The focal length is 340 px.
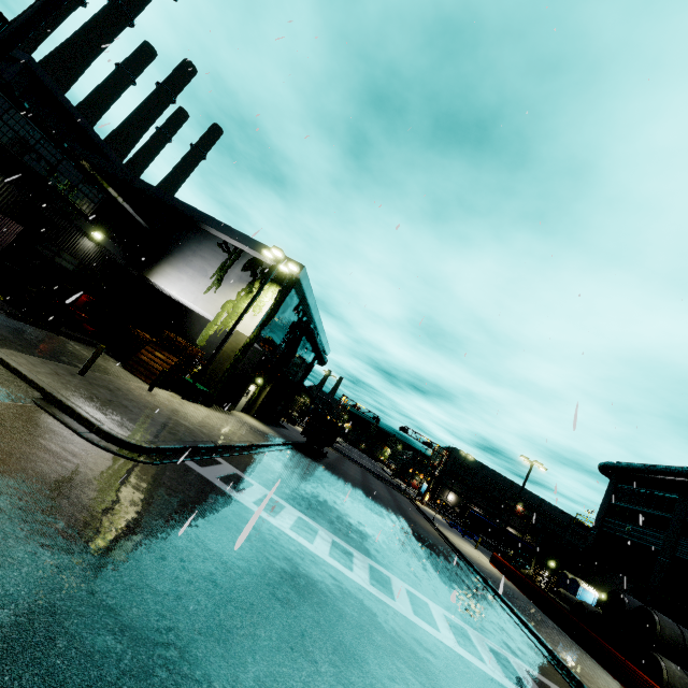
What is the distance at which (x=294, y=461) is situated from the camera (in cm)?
2253

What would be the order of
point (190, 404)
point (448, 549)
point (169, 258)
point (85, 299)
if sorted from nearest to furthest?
point (190, 404)
point (85, 299)
point (169, 258)
point (448, 549)

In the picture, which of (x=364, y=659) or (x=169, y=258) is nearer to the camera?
(x=364, y=659)

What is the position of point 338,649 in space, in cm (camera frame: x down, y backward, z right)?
(542, -610, -10)

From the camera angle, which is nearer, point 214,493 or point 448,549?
point 214,493

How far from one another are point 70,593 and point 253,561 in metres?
3.83

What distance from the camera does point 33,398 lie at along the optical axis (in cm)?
843

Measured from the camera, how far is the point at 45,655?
332cm

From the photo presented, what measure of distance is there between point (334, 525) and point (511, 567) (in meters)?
21.4

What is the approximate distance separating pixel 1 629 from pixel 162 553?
2635mm

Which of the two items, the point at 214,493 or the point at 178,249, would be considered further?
the point at 178,249

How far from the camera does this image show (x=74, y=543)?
16.0 ft

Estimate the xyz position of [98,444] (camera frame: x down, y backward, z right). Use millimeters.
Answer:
(2372, -8117, -5796)

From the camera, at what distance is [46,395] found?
8.78 metres

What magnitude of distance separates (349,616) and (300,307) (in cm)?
2347

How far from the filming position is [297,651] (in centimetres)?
543

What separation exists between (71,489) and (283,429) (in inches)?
1218

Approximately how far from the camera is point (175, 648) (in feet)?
13.8

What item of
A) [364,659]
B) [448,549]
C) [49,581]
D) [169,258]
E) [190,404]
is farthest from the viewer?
[448,549]

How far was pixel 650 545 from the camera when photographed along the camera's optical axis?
2770 centimetres

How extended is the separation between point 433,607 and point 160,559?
960 cm

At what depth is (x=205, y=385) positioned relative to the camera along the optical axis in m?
20.8

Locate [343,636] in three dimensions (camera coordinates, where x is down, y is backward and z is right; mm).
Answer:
(5608, -6586, -10)
